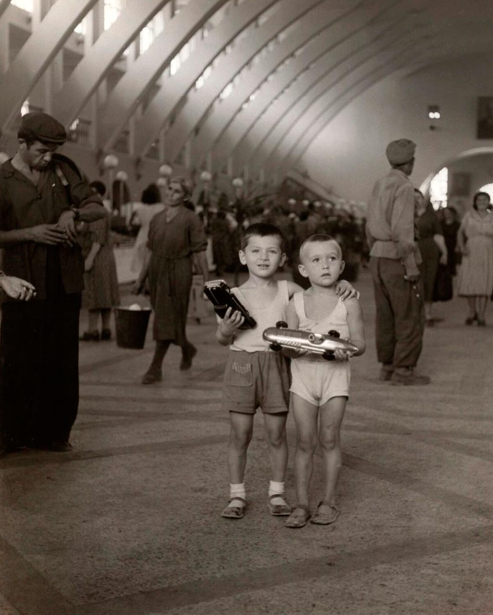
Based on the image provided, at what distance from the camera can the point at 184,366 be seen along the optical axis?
786 centimetres

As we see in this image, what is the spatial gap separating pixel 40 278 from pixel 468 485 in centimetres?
218

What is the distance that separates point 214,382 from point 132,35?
13.6m

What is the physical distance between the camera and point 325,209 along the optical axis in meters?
28.0

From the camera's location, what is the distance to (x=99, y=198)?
510 centimetres

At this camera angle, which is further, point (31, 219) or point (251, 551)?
point (31, 219)

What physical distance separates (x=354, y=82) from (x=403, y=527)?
36051 millimetres

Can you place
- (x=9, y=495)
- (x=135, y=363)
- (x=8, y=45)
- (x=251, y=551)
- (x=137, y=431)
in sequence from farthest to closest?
(x=8, y=45), (x=135, y=363), (x=137, y=431), (x=9, y=495), (x=251, y=551)

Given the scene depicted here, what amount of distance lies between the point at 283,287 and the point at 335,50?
3038 cm

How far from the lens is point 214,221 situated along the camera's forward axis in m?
18.0

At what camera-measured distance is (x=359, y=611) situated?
2.95 metres

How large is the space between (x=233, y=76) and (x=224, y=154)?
5.58 metres

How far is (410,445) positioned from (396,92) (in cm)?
3818

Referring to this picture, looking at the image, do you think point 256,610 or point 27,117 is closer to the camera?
point 256,610

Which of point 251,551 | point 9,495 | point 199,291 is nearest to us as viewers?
point 251,551

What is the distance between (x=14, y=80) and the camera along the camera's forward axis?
17336 mm

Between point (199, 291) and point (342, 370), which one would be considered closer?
point (342, 370)

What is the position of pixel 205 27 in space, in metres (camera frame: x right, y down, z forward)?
(-1.15, -7.87, 29.34)

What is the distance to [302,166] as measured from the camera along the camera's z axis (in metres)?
42.5

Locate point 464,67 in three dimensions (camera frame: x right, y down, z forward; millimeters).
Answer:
(8601, -9478, 41127)

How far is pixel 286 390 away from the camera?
12.8 feet

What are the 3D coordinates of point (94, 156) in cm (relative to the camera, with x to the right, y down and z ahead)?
(-324, -323, 2224)

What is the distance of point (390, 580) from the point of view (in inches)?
127
